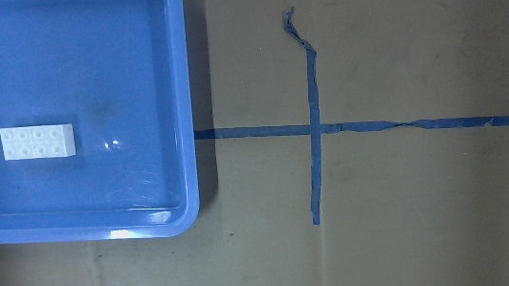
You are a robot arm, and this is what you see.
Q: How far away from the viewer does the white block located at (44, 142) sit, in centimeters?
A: approx. 44.6 cm
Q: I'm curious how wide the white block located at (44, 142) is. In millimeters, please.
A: approx. 32 mm
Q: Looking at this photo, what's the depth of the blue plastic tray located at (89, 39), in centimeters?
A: approx. 44.3 cm
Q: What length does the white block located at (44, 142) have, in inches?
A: approx. 2.8 in
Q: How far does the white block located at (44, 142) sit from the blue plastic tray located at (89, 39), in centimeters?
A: approx. 11.2 cm
